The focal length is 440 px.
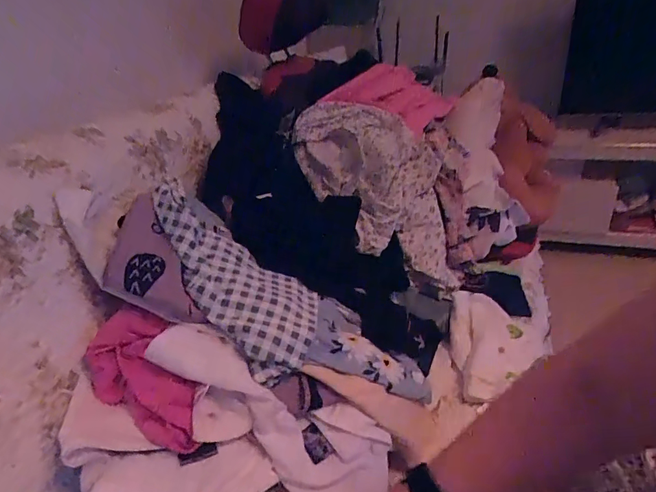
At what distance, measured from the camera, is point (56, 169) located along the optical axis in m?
0.563

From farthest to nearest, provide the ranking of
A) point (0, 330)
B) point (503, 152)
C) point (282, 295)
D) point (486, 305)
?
point (503, 152)
point (486, 305)
point (282, 295)
point (0, 330)

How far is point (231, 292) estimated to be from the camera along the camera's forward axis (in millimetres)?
555

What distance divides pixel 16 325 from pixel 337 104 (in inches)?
27.63

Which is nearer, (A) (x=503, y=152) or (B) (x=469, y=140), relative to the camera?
(B) (x=469, y=140)

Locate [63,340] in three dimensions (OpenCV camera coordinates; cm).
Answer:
(-31.1, 11.2, 51.9)

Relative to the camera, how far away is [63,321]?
1.724 ft

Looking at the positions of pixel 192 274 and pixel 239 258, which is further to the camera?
pixel 239 258

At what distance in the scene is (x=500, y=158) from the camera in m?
1.208

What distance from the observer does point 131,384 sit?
0.504m

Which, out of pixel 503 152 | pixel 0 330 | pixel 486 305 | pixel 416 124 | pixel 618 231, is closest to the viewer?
pixel 0 330

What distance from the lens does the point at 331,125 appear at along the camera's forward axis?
2.853ft

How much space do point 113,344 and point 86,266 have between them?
0.107 meters

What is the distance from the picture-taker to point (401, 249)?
2.813 ft

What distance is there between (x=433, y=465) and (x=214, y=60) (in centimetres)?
100.1

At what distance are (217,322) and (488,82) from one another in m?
0.949

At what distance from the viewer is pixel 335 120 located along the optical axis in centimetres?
88.3

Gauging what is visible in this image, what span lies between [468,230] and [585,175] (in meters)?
1.008

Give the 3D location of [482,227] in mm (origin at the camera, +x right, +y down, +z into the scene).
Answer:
(338, -41, 969)

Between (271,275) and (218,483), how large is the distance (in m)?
0.265

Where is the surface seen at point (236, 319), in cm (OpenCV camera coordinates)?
(-11.1, 8.8, 53.1)

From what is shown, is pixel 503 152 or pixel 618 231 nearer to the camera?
pixel 503 152

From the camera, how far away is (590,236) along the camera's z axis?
5.682 feet
